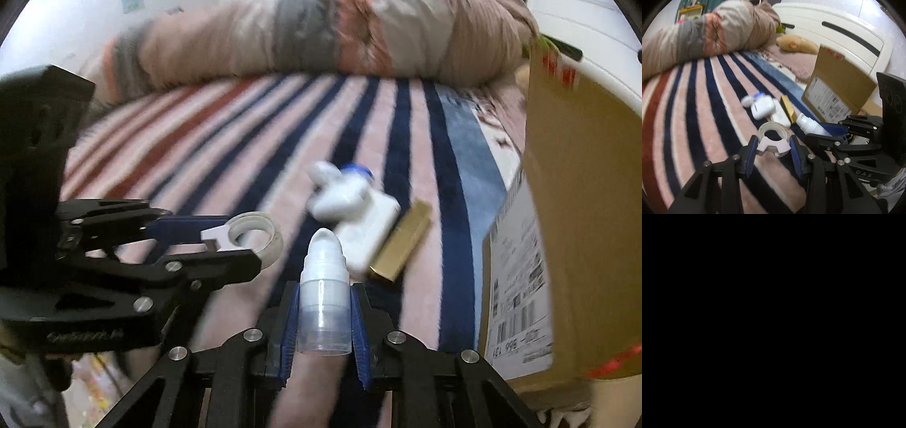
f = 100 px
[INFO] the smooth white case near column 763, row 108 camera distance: 20.3 cm.
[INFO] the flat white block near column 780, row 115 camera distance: 21.4 cm.
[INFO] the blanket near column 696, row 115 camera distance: 16.8 cm.
